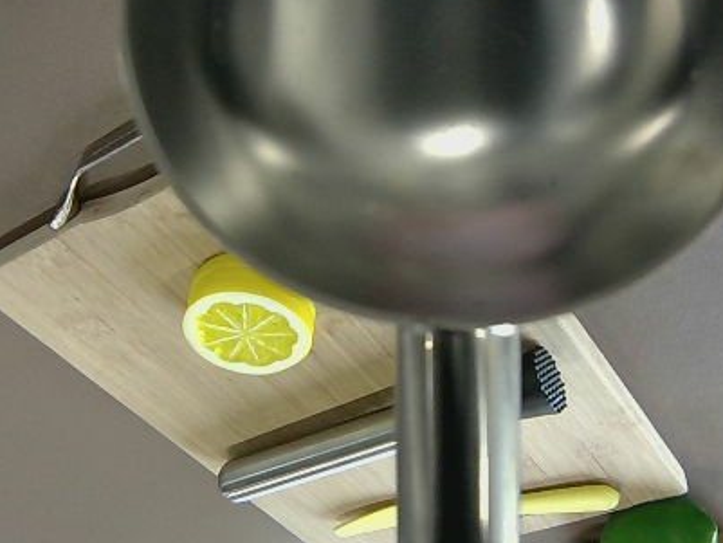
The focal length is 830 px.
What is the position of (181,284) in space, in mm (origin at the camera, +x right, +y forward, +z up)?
(-84, 394, -6)

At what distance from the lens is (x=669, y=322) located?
1.342ft

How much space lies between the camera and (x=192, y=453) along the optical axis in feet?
1.62

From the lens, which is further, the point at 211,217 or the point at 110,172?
the point at 110,172

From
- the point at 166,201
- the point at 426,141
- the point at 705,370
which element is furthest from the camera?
the point at 705,370

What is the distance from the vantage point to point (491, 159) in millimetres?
107

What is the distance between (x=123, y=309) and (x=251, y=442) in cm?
11.9

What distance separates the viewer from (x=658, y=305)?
1.321ft

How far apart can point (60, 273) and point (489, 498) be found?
12.61 inches

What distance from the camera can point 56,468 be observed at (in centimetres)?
54.8

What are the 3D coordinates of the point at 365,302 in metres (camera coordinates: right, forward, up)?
(0.000, 0.109, -0.004)

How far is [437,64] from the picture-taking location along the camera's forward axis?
10.7 cm

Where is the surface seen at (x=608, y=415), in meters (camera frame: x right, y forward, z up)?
(0.129, 0.439, -0.075)

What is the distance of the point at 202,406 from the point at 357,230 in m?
0.37

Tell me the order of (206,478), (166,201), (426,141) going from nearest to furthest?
1. (426,141)
2. (166,201)
3. (206,478)

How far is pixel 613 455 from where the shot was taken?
1.518 ft

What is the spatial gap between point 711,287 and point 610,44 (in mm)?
313

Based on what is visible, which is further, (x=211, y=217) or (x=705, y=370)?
(x=705, y=370)

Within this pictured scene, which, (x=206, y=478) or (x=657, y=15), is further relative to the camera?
(x=206, y=478)

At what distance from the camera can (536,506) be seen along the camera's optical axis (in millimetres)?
491

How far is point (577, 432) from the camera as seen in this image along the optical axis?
0.45 meters
